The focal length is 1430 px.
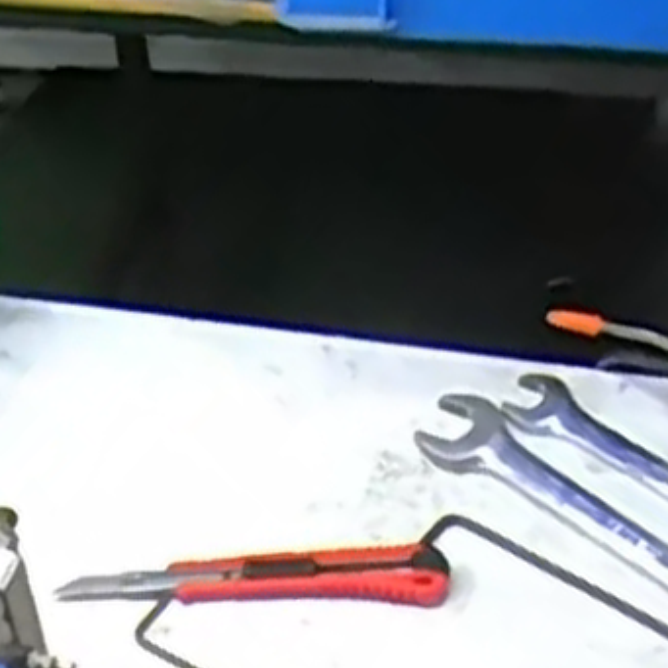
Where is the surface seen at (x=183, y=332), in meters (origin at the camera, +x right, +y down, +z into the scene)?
(-0.073, -0.001, 0.702)

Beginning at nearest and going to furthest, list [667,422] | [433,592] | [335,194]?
[433,592] < [667,422] < [335,194]

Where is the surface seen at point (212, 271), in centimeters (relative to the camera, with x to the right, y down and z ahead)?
(-15.2, -7.9, 181.2)

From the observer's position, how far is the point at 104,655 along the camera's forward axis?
22.22 inches

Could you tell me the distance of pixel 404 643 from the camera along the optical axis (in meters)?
0.561

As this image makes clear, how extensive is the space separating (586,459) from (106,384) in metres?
0.224

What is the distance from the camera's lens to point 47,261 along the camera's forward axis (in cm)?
206.7

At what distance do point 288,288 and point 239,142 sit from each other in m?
0.193

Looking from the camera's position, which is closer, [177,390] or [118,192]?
[177,390]

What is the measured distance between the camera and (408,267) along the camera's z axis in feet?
5.857

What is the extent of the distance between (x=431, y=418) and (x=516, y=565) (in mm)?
89

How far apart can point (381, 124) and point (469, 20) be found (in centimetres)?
110.4

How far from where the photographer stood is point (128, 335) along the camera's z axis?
2.303ft

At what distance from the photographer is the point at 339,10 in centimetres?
63.5

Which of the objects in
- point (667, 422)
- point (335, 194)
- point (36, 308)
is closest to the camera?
point (667, 422)

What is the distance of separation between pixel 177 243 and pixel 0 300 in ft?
3.634

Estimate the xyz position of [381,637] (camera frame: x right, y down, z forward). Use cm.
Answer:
(1.9, 11.9, 56.5)

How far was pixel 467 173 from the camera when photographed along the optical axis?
1.734 meters

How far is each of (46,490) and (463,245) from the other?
1.200 metres

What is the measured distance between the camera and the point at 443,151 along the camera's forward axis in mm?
1719

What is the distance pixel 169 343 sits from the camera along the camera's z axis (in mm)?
695

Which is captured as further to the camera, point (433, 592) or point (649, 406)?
point (649, 406)

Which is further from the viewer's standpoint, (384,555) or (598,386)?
(598,386)
